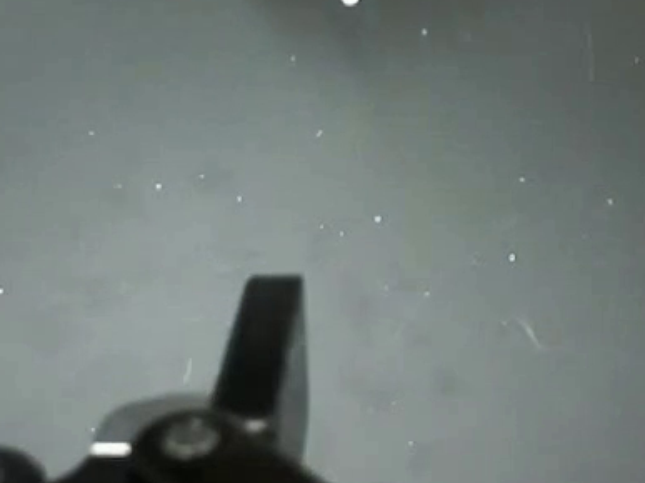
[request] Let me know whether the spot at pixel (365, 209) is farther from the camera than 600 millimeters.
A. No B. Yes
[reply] A. No
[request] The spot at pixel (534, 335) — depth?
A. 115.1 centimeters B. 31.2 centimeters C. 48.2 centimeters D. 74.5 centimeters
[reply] C. 48.2 centimeters
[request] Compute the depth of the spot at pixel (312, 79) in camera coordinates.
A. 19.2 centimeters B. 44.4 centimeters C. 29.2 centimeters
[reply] B. 44.4 centimeters
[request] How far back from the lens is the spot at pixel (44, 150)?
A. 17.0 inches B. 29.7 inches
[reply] A. 17.0 inches
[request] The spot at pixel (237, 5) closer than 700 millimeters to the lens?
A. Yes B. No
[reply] A. Yes
